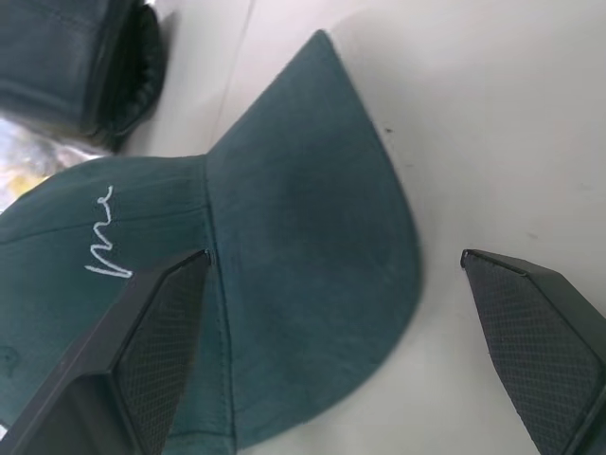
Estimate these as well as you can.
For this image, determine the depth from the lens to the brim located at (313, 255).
13.0 centimeters
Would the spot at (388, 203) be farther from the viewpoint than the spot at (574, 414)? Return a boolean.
true
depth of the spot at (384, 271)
11.7 centimeters
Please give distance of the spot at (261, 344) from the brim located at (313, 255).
3.6 centimeters
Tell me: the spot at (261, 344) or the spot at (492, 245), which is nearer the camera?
the spot at (492, 245)
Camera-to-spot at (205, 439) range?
13.1 centimeters
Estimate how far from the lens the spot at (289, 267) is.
13.1 centimeters
